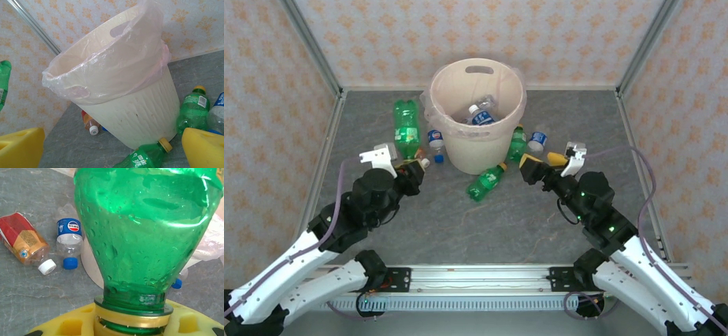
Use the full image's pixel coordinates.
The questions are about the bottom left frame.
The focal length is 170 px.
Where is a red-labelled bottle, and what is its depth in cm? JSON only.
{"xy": [22, 240], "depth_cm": 31.2}
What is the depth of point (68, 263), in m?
0.362
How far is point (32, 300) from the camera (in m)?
0.316
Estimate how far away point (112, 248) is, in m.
0.064
